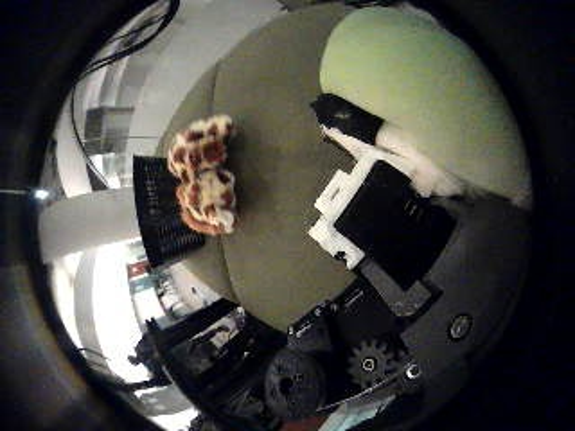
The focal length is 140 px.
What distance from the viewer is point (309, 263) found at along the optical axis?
0.164 meters

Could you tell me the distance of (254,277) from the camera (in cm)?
23.0

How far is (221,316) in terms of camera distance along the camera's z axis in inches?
14.37

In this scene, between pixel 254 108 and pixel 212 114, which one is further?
pixel 212 114

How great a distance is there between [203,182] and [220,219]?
0.048 meters

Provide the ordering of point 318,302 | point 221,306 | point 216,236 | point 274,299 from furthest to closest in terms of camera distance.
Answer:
point 221,306 → point 216,236 → point 274,299 → point 318,302

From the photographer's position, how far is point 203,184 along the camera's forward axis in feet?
0.456

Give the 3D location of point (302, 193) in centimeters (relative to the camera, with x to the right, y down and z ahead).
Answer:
(1.9, -2.2, 15.4)

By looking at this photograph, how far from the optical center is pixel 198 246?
0.968ft

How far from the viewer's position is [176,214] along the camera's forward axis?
0.835 ft

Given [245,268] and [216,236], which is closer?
[245,268]

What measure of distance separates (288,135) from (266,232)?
133mm

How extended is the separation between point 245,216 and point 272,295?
14.6 cm

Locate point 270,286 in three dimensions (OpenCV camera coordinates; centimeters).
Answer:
(-2.6, 12.7, 21.1)

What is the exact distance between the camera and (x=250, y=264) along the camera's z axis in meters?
0.227

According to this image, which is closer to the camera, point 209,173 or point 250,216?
point 209,173

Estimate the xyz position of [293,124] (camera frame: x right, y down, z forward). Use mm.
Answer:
(9, -104, 145)

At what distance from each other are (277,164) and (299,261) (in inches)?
5.06

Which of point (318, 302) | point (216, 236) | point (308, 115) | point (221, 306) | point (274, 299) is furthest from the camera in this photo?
point (221, 306)

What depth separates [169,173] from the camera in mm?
267

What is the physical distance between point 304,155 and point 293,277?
162 mm

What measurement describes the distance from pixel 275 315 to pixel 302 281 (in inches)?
4.89

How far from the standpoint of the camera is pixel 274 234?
18.6 centimetres
